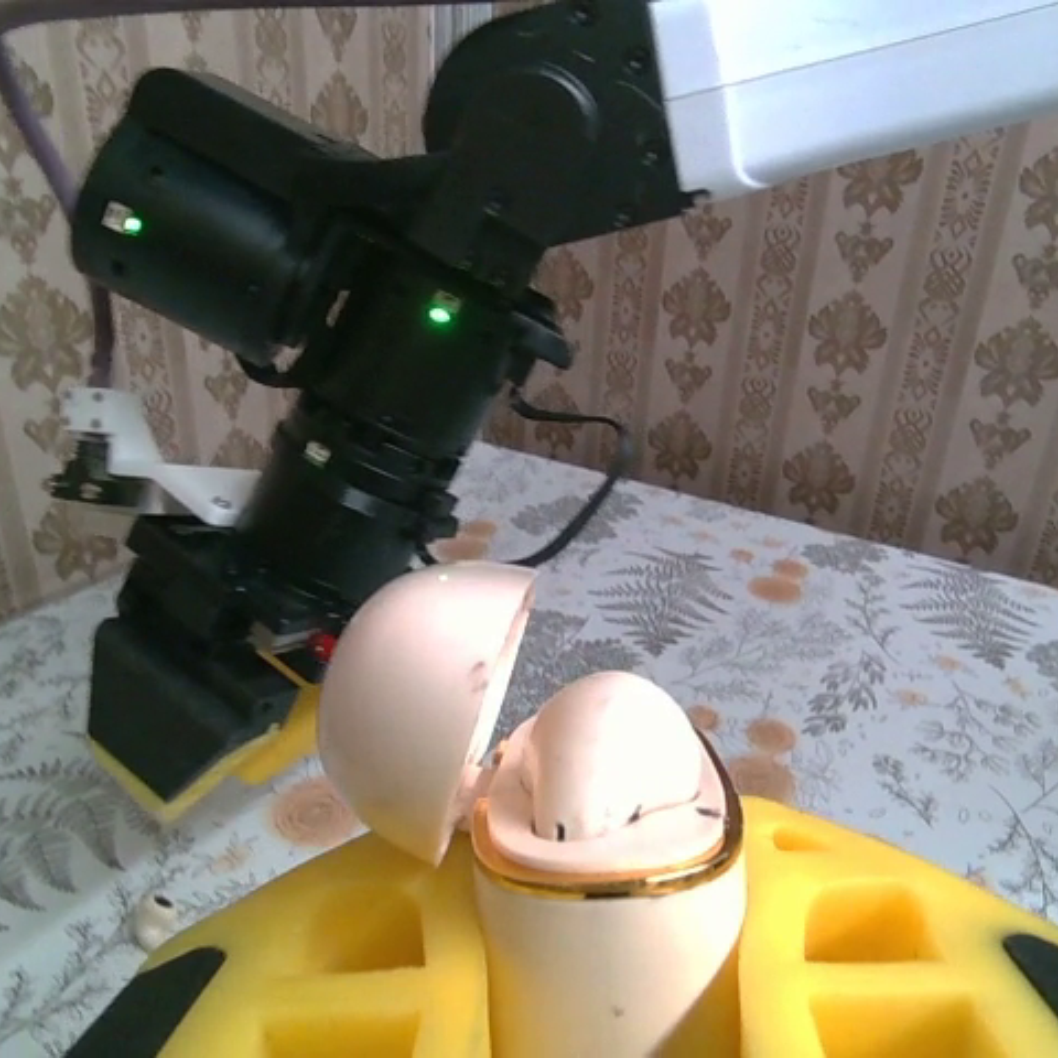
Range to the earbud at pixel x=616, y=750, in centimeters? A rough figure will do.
7
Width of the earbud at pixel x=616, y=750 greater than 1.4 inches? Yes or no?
No.
